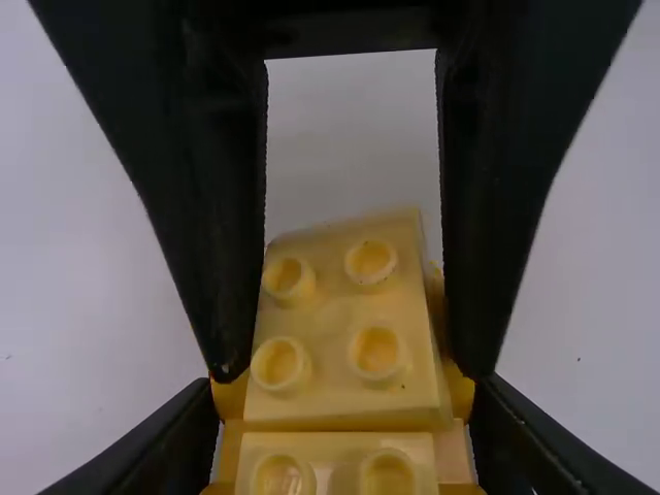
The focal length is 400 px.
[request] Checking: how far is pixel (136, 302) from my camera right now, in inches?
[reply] 5.0 in.
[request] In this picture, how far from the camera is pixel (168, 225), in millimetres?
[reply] 62 mm.
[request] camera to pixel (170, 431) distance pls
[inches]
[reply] 2.8 in.
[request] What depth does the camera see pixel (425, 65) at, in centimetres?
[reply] 19.7 cm.
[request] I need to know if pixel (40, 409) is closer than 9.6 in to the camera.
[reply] Yes.
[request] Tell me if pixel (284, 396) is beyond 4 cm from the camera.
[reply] Yes.
